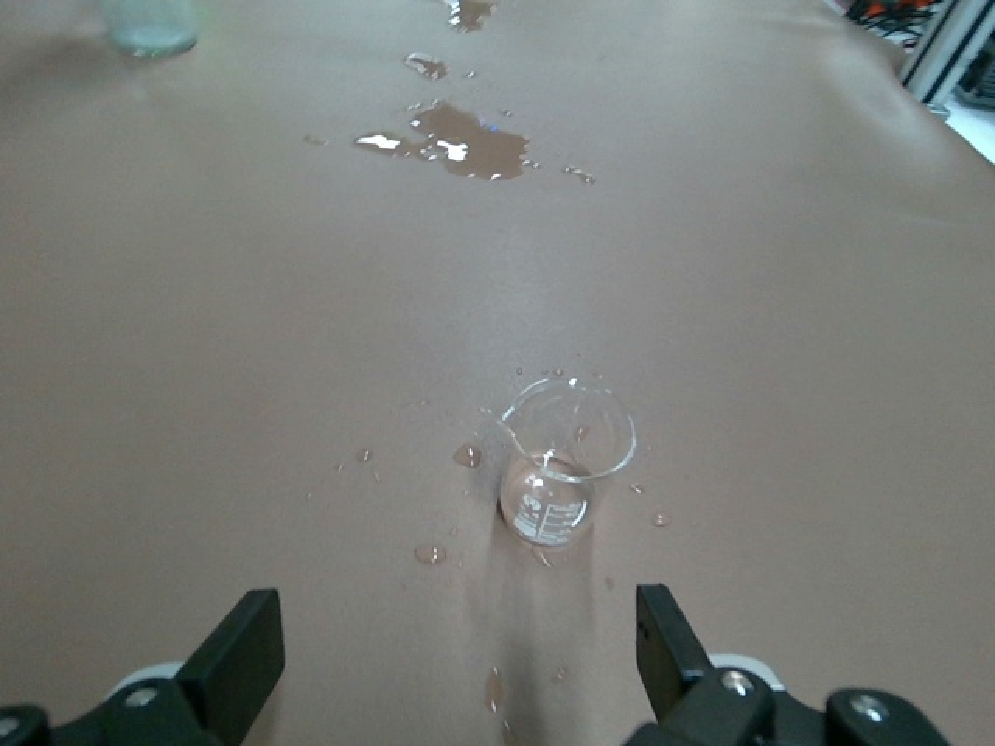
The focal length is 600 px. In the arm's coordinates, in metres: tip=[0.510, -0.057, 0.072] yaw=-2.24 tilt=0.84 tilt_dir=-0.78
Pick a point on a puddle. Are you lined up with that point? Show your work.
Puddle: pixel (471, 146)
Going straight down, the gripper lands at: (446, 678)
Offset right in the picture ≈ 0.003 m
Offset up in the picture ≈ 0.399 m
Picture right, in the arm's axes = (cos(yaw), sin(yaw)) = (cos(-2.24), sin(-2.24)) = (-0.620, -0.784)
Picture up, in the arm's axes = (-sin(yaw), cos(yaw)) = (0.784, -0.620)
Move = offset right × picture right + offset up × picture up = 0.003 × (-0.620, -0.784) + 0.399 × (0.784, -0.620) = (0.311, -0.250) m
Target = tip + move = (0.510, -0.057) + (0.311, -0.250) = (0.821, -0.307) m
Distance to move = √(0.311² + (-0.250)²) = 0.399 m
Lined up (within 0.02 m)? 0.399 ≥ 0.02, so no
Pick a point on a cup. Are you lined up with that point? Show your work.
Cup: pixel (571, 434)
Going straight down, the gripper lands at: (446, 678)
Offset right in the picture ≈ 0.059 m
Offset up in the picture ≈ 0.117 m
Picture right, in the arm's axes = (cos(yaw), sin(yaw)) = (cos(-2.24), sin(-2.24)) = (-0.620, -0.784)
Picture up, in the arm's axes = (-sin(yaw), cos(yaw)) = (0.784, -0.620)
Move = offset right × picture right + offset up × picture up = 0.059 × (-0.620, -0.784) + 0.117 × (0.784, -0.620) = (0.055, -0.119) m
Target = tip + move = (0.510, -0.057) + (0.055, -0.119) = (0.565, -0.176) m
Distance to move = √(0.055² + (-0.119)²) = 0.131 m
Lined up (within 0.02 m)? 0.131 ≥ 0.02, so no
